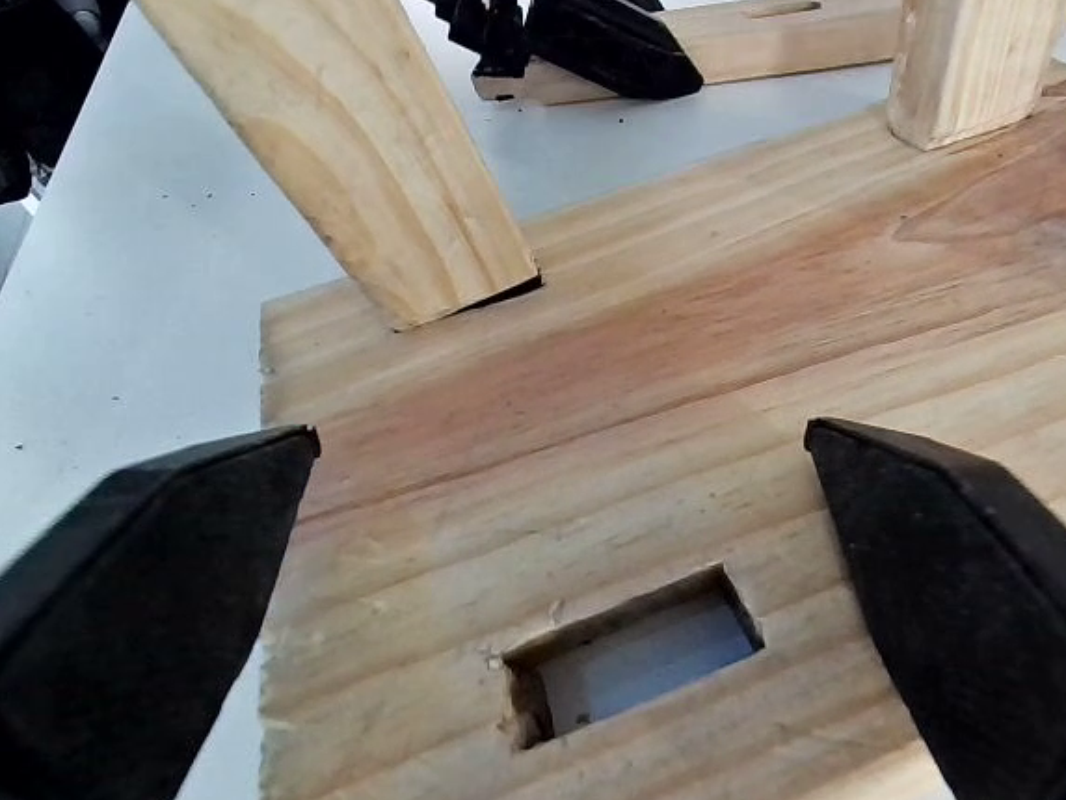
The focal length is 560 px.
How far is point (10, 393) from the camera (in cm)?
19.3
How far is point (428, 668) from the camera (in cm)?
9.1
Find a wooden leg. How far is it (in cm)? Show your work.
Location: (291, 26)
Edges: (254, 151), (411, 29)
Size in the image = √((411 - 254)² + (151 - 29)²) = 199 px
Real size ≈ 4.3 cm
Distance = focal length × real size / size in the image = 560 × 4.3 / 199 = 12.1 cm
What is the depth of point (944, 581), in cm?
6.5
